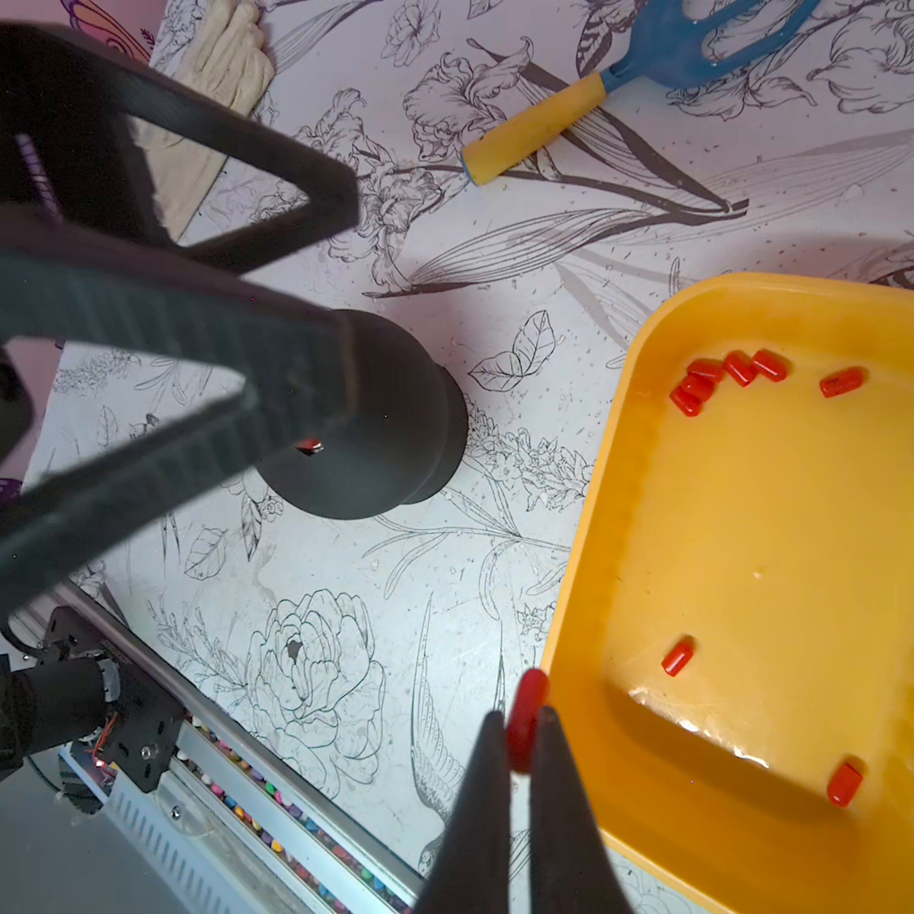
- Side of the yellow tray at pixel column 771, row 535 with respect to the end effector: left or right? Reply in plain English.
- The lateral correction needed for the yellow tray at pixel column 771, row 535 is to the right.
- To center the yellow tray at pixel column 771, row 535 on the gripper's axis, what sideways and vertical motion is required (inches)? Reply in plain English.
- To center the yellow tray at pixel column 771, row 535 on the tool axis, the gripper moves 5.2 inches to the right and 2.8 inches down.
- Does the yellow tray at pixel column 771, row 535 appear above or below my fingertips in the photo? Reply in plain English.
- In the photo, the yellow tray at pixel column 771, row 535 is above the fingertips.
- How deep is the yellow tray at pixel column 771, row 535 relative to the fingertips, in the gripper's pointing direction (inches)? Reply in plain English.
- Along the gripper's pointing direction, the yellow tray at pixel column 771, row 535 lies ahead of the fingertips by 6.4 inches.
